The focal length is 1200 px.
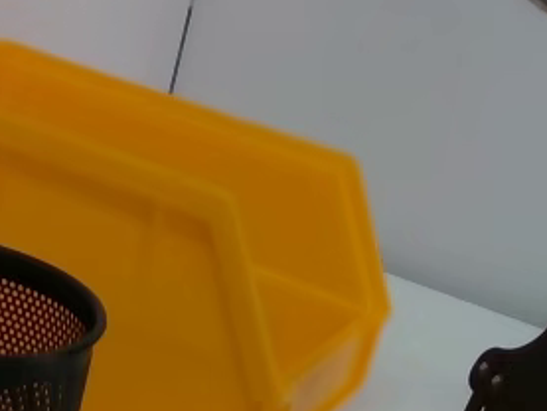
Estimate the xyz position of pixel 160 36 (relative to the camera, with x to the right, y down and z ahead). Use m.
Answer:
(-0.078, -0.117, 0.850)

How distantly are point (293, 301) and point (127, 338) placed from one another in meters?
0.120

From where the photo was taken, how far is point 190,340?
1.345 ft

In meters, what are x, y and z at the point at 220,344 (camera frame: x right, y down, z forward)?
(-0.018, 0.047, 0.405)

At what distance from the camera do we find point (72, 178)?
410 millimetres

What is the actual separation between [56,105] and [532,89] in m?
0.368

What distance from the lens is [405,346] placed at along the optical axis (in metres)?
0.682

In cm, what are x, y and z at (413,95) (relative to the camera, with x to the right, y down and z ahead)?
(9.6, -7.5, 82.9)

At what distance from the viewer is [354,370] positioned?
511mm

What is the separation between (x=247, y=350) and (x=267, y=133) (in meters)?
0.148

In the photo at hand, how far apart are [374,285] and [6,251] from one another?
21.1 cm

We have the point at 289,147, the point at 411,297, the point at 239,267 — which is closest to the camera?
the point at 239,267

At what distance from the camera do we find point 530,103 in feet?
2.635

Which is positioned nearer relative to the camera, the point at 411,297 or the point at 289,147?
the point at 289,147

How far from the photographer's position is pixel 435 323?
0.739m

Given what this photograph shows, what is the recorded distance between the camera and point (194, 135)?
53.1 cm

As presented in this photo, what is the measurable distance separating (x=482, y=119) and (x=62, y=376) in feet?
1.867

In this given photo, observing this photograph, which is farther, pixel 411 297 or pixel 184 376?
pixel 411 297

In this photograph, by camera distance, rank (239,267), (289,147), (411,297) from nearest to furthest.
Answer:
(239,267) < (289,147) < (411,297)

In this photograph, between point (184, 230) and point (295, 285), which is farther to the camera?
point (295, 285)

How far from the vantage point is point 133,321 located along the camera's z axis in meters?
0.416

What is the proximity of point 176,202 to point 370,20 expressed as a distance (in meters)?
0.463

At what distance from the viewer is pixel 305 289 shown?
52.0 centimetres
